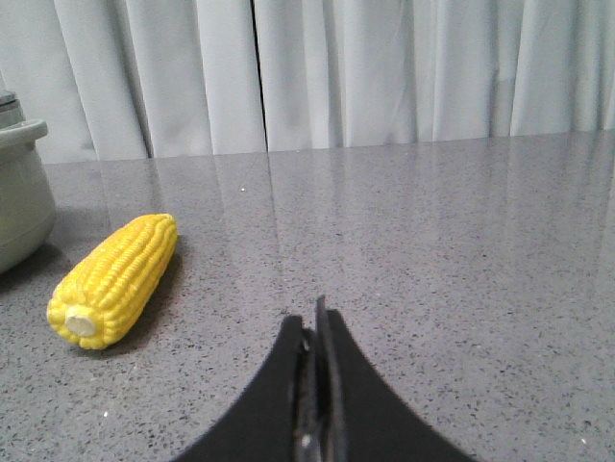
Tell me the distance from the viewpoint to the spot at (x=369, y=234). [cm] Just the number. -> 42.9
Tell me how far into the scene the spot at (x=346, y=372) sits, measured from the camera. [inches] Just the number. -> 3.3
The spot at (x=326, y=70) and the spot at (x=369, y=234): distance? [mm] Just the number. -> 379
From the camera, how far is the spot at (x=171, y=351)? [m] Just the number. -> 0.288
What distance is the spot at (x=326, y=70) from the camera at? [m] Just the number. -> 0.722
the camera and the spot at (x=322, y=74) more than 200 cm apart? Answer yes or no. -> no
